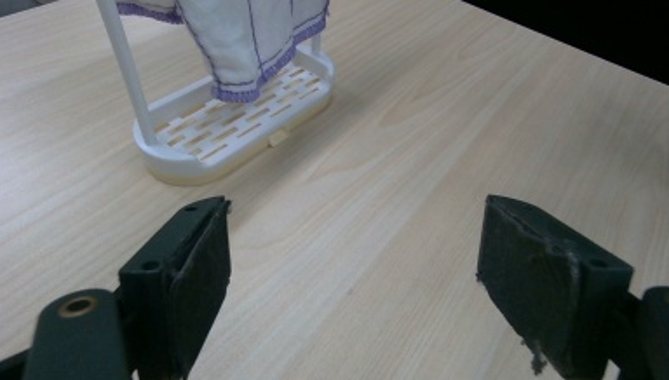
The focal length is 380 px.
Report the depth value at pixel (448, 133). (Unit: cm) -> 31.3 centimetres
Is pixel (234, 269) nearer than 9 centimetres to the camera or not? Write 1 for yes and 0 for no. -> 0
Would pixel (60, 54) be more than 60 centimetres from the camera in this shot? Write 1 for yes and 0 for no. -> 0
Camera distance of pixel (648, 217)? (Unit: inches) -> 11.1 inches
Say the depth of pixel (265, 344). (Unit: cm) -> 19.0 centimetres
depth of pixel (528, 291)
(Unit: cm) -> 7.9 centimetres
